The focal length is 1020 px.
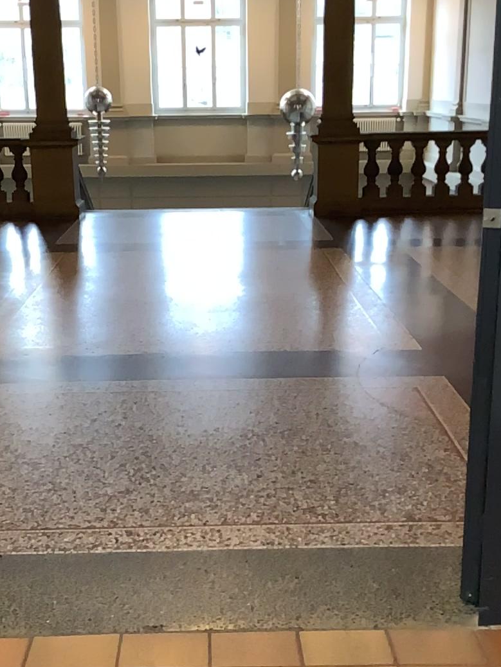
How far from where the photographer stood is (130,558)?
3367 mm

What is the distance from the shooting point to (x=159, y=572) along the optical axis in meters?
3.27

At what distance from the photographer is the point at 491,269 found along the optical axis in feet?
9.13

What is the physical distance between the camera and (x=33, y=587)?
10.4 feet

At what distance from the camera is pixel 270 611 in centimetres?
303

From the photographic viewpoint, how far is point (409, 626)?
295cm

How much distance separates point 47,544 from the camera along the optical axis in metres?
3.47

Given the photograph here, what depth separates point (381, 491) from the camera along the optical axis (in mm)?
3947

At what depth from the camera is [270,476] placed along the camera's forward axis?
13.4 feet
